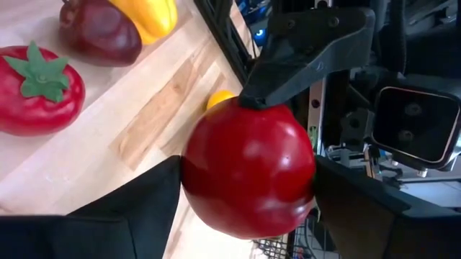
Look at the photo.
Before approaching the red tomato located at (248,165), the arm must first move 3 mm left and 12 mm up.
